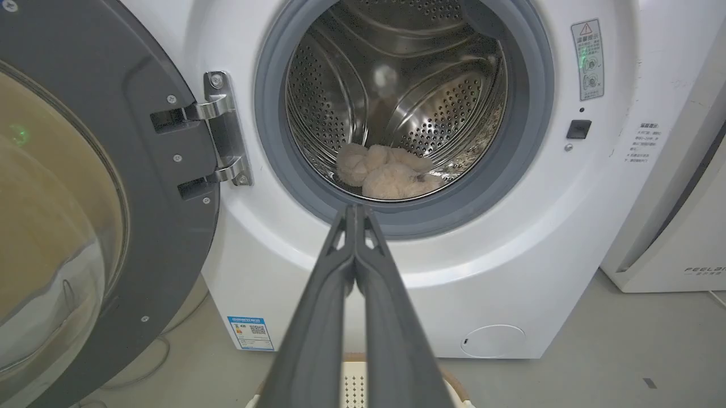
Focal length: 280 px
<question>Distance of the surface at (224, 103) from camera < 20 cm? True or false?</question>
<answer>false</answer>
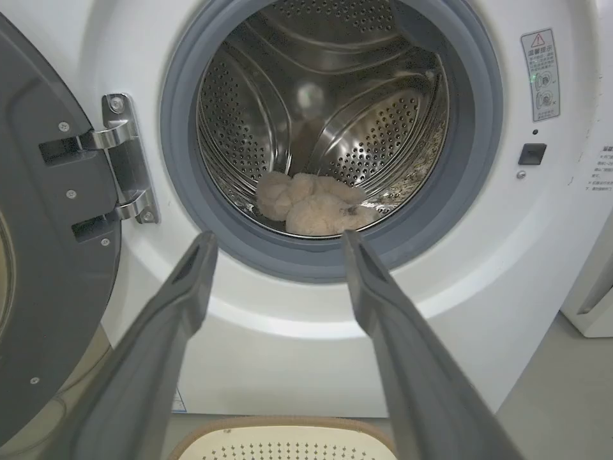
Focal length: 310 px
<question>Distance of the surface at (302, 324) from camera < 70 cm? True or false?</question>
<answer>true</answer>
